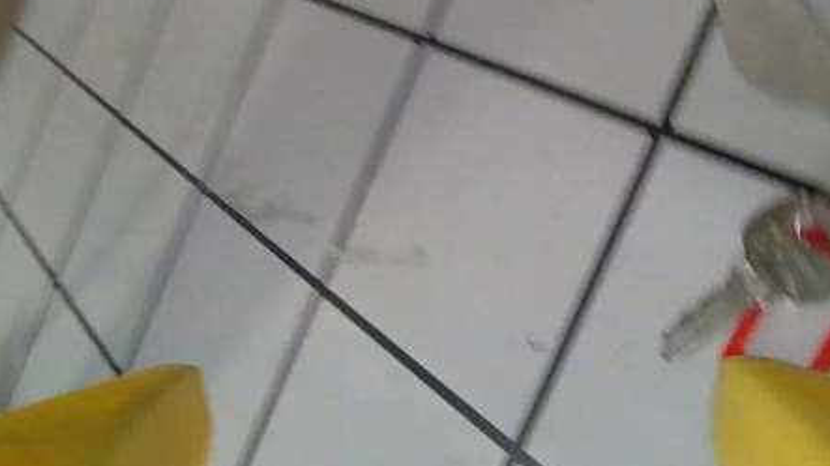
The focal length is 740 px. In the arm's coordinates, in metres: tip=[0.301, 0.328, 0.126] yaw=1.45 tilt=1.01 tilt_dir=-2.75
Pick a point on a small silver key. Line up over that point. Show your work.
Small silver key: at (757, 274)
Going straight down, the gripper lands at: (753, 401)
Offset right in the picture ≈ 0.006 m
Offset up in the picture ≈ 0.029 m
Picture right, in the arm's axes = (cos(yaw), sin(yaw)) = (cos(1.45), sin(1.45)) = (0.121, 0.993)
Picture up, in the arm's axes = (-sin(yaw), cos(yaw)) = (-0.993, 0.121)
Move = offset right * picture right + offset up * picture up = 0.006 * (0.121, 0.993) + 0.029 * (-0.993, 0.121) = (-0.028, 0.009) m
New position = tip + move = (0.301, 0.328) + (-0.028, 0.009) = (0.273, 0.337) m
Distance to move = sqrt((-0.028)^2 + 0.009^2) = 0.029 m
Lined up to begin with (within 0.02 m)? 0.029 >= 0.02, so no
